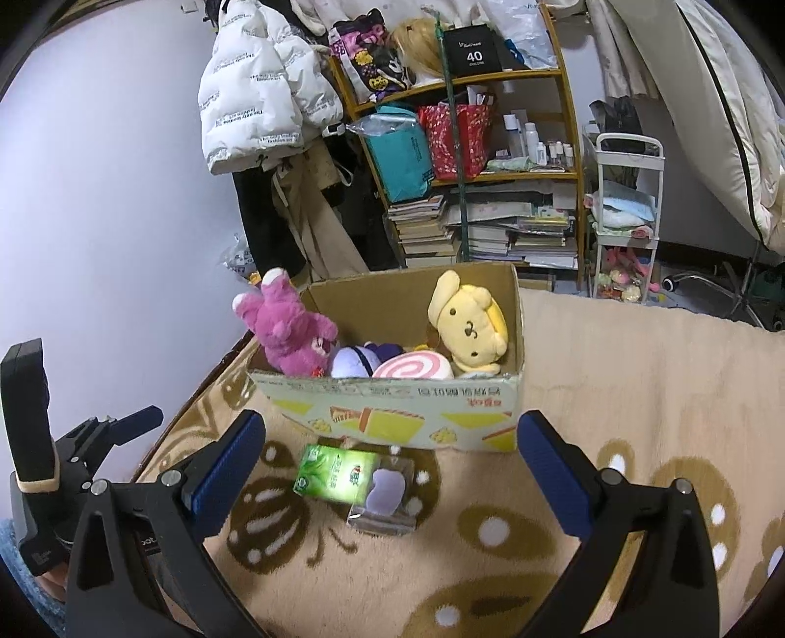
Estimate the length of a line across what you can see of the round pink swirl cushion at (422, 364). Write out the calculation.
Physical size ≈ 6.9 cm
Edge pixels: (382, 363), (450, 365)
Size in the image = sqrt((450 - 382)^2 + (365 - 363)^2) = 68 px
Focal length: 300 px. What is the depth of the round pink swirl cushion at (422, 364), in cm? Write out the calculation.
Depth = focal length * physical size / size in the image = 300 * 6.9 / 68 = 30.4 cm
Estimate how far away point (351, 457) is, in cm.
26.7
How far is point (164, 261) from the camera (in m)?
0.909
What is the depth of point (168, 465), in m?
0.355
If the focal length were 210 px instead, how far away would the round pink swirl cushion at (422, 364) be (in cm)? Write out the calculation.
Depth = focal length * physical size / size in the image = 210 * 6.9 / 68 = 21.3 cm
